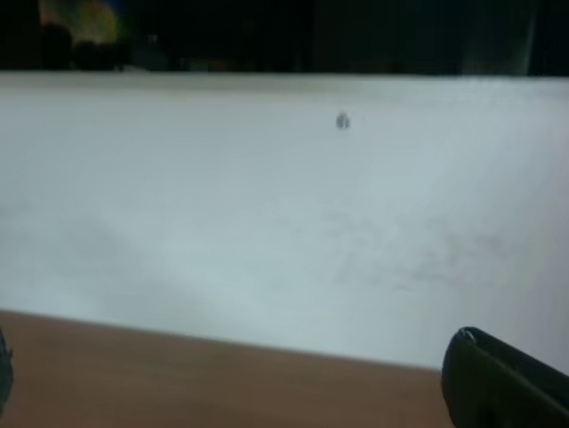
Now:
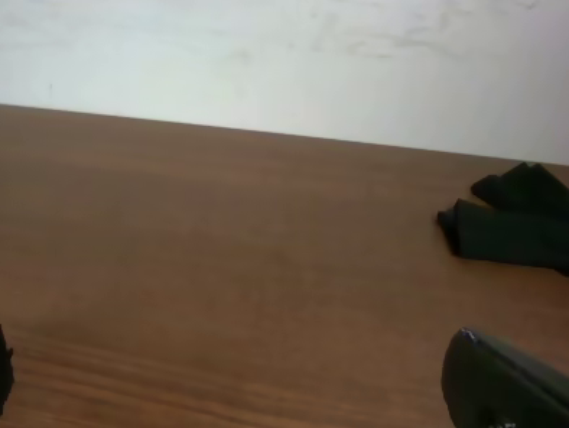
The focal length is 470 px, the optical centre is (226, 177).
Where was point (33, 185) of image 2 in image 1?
[94, 415]
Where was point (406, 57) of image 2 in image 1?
[423, 288]
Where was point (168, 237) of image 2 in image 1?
out of view
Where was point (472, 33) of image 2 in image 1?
[480, 269]
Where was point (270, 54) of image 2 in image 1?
[302, 283]
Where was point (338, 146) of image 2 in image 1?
[369, 369]
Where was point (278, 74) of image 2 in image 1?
[309, 300]
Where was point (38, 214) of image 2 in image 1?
out of view
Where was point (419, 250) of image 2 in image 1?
out of view
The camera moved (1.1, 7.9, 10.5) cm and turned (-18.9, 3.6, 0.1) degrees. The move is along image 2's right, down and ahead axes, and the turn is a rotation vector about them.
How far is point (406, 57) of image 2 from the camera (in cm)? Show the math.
Same point in image 1: (423, 288)
Lens distortion: small
With the camera's turn undone = (423, 288) rotated by (18.9, -3.6, -0.1) degrees = (385, 130)
Parallax in y = 130 - 57 = 73 px
Pixels from centre = 130 - 177 = -47 px
Depth = (focal length · move down - pixels from centre · move ahead) / parallax = (470 · 7.9 - (-47) · 10.5) / 73 = (3713 - (-493.5)) / 73 = 4206.5 / 73 = 57.6 cm
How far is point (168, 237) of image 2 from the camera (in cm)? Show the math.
Same point in image 1: out of view, so can't triangulate
Estimated depth ≈ 41.5 cm
